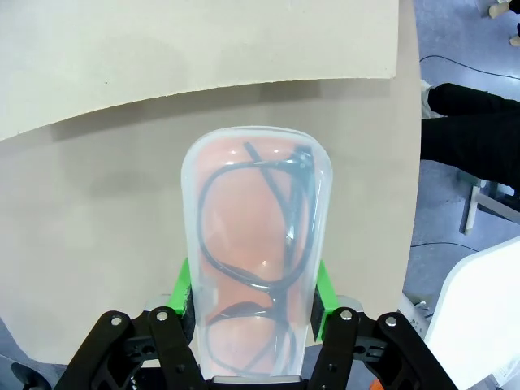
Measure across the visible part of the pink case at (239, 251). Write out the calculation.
Physical size ≈ 5.6 cm
Edges: (188, 253), (321, 249)
Apparent size = √((321 − 188)² + (253 − 249)²) = 133 px
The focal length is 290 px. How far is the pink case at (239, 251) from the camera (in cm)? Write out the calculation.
Distance = focal length × physical size / apparent size = 290 × 5.6 / 133 = 12.2 cm
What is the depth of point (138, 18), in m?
0.149
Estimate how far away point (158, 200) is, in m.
0.273
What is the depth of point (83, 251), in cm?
27.6
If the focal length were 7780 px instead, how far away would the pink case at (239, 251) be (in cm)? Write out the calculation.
Distance = focal length × physical size / apparent size = 7780 × 5.6 / 133 = 327.6 cm
